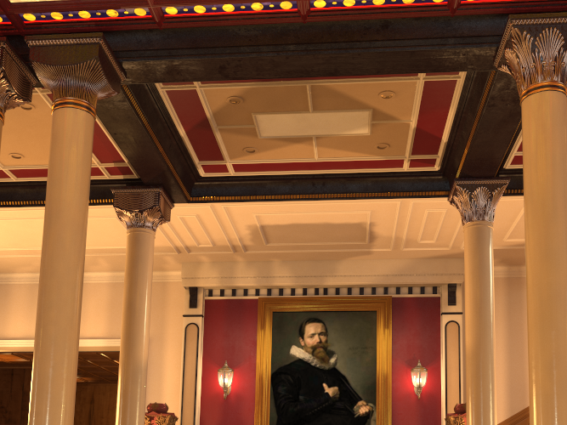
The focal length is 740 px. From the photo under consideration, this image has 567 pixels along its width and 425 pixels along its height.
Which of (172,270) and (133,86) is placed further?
(172,270)

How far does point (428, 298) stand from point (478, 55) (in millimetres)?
7725

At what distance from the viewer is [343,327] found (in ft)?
45.2

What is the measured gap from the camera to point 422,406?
1314cm

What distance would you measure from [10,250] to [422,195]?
776 centimetres

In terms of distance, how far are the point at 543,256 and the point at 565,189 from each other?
0.58 meters

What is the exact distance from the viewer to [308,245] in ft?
42.9

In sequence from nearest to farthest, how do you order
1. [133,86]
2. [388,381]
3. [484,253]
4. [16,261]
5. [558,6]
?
[558,6] < [133,86] < [484,253] < [388,381] < [16,261]

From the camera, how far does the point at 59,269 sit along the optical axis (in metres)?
6.04

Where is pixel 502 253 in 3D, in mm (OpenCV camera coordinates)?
(3953, 741, 13386)

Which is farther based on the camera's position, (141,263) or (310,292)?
(310,292)

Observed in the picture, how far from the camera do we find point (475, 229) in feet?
30.0

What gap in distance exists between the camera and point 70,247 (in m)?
6.14

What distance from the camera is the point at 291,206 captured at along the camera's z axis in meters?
11.3

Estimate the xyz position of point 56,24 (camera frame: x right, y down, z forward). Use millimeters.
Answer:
(-2010, -1603, 6954)

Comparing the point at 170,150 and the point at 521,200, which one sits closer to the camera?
the point at 170,150

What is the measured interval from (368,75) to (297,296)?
753 cm

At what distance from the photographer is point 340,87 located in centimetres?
793

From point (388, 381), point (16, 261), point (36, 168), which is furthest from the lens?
point (16, 261)

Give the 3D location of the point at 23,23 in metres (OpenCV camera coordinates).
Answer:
(-2.30, -1.61, 6.94)

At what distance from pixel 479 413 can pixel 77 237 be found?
198 inches

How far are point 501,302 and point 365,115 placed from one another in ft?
22.8

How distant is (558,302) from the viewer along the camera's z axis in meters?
5.56
